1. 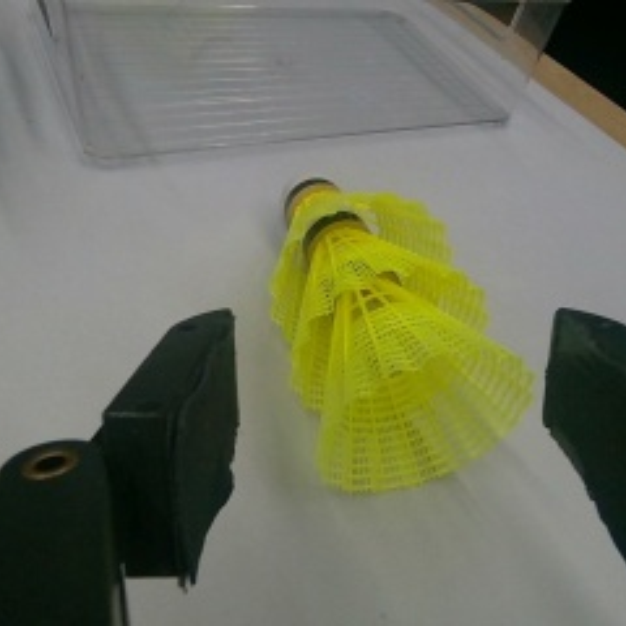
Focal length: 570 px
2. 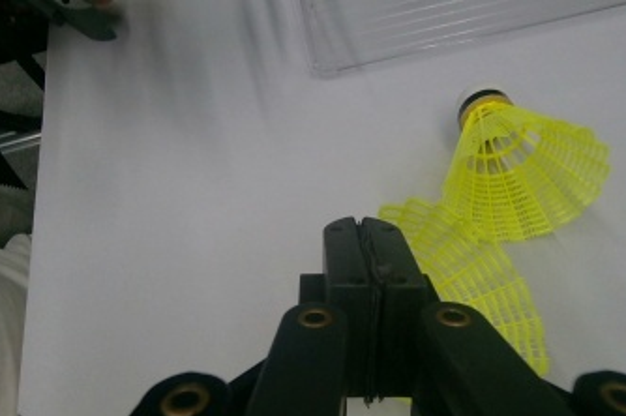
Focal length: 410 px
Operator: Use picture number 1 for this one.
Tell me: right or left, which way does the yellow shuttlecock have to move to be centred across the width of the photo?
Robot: left
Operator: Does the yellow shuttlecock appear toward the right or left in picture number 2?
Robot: right
